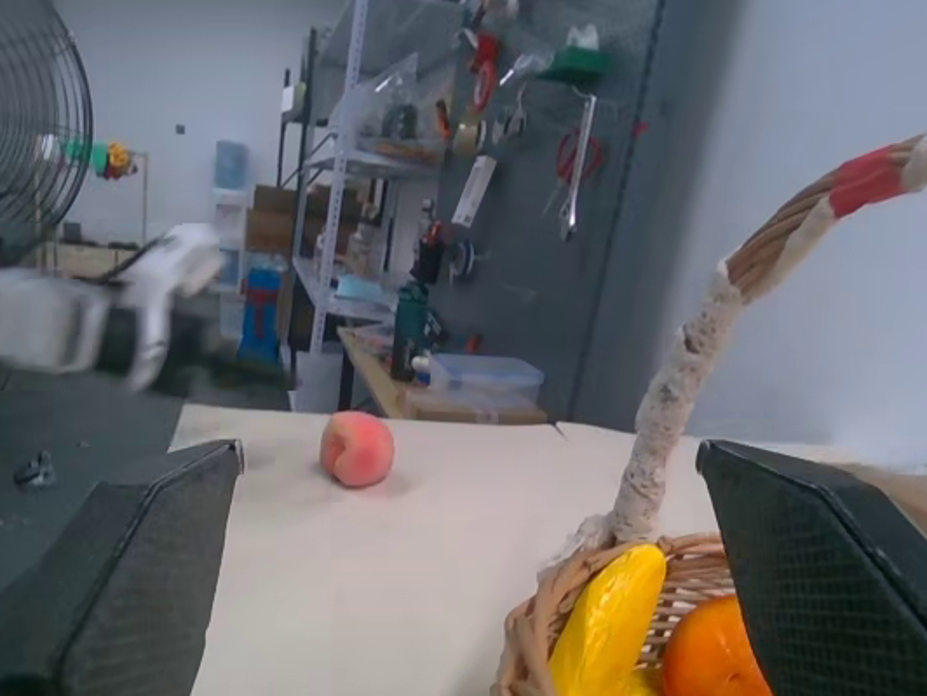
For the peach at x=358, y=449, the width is 0.06 meters.
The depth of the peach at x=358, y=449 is 0.52 meters.
